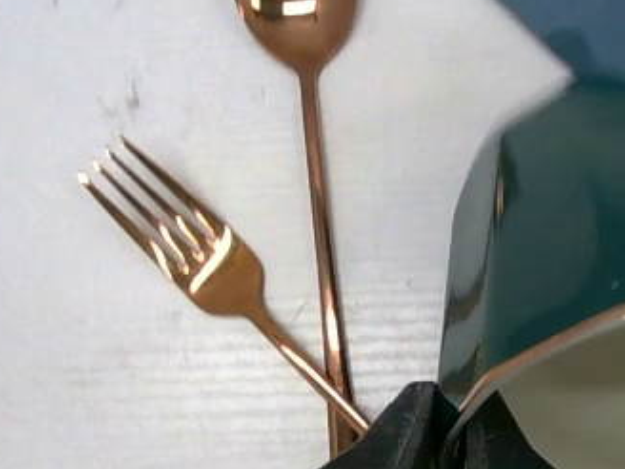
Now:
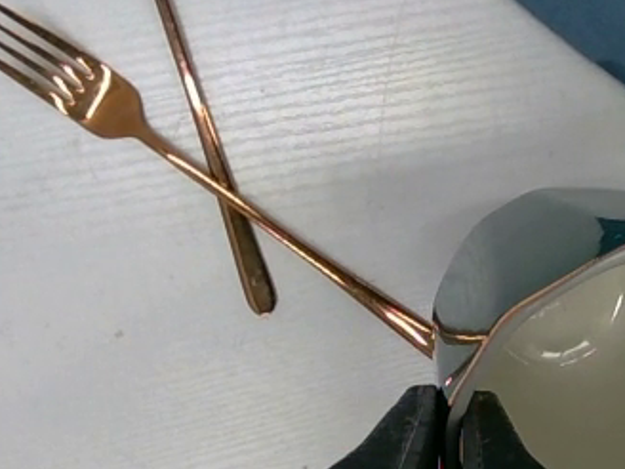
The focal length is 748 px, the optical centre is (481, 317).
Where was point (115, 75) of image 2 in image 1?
[238, 240]
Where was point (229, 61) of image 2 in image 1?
[377, 245]
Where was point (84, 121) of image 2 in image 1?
[191, 289]
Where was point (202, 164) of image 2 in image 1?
[318, 361]
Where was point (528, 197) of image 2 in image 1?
out of view
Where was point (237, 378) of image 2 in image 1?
out of view
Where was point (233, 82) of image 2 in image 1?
[377, 269]
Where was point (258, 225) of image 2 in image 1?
hidden
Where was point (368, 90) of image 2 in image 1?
hidden
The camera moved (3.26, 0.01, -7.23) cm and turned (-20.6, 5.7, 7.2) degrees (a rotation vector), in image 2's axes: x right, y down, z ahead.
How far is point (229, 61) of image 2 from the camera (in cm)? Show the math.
Match in image 1: (377, 245)
Lens distortion: small
Corrected for the turn = (377, 245) rotated by (20.6, -5.7, -7.2) degrees = (256, -32)
Shift in y = -32 − 61 = -93 px
Pixels from centre = -32 − 317 = -349 px
Depth = (focal length × move down − pixels from centre × move ahead) ÷ shift = (748 × 0.01 − (-349) × (-7.23)) ÷ (-93) = (7.48 − 2523.27) ÷ (-93) = -2515.79 ÷ (-93) = 27.1 cm
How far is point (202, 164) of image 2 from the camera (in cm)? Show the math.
Match in image 1: (318, 361)
Lens distortion: small
Corrected for the turn = (318, 361) rotated by (20.6, -5.7, -7.2) degrees = (219, 110)
Shift in y = 110 − 164 = -54 px
Pixels from centre = 110 − 317 = -207 px
Depth = (focal length × move down − pixels from centre × move ahead) ÷ shift = (748 × 0.01 − (-207) × (-7.23)) ÷ (-54) = (7.48 − 1496.61) ÷ (-54) = -1489.13 ÷ (-54) = 27.6 cm
